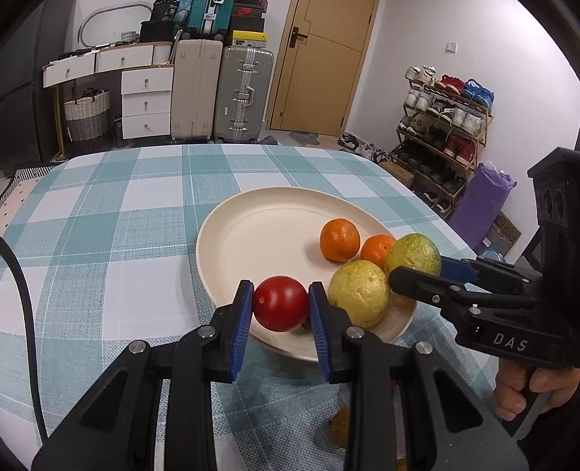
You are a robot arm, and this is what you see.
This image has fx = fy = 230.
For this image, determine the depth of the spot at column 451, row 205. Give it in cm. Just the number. 129.9
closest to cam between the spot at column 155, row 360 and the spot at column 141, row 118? spot at column 155, row 360
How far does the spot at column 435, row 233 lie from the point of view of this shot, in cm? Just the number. 32.5
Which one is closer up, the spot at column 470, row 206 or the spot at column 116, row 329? spot at column 116, row 329
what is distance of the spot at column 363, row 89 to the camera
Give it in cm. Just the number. 202.7
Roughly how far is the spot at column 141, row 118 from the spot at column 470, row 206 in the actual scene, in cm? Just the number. 217.2
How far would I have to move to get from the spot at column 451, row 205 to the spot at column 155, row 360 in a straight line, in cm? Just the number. 170.7
